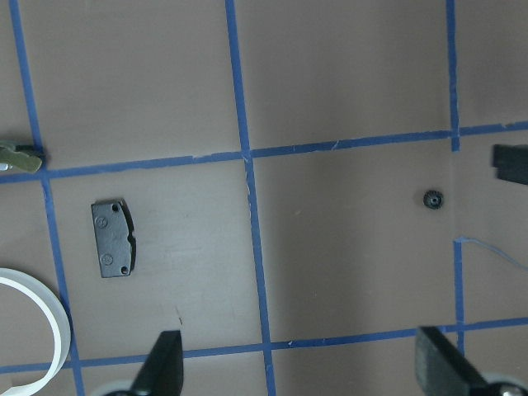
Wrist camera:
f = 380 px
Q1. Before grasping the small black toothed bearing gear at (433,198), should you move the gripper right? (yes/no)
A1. Yes.

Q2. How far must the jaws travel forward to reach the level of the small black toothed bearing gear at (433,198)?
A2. It's 0.293 meters.

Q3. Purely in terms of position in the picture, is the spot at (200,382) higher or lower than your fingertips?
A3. In the picture, the spot at (200,382) appears lower than the fingertips.

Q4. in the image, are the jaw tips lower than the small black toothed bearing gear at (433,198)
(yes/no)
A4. Yes.

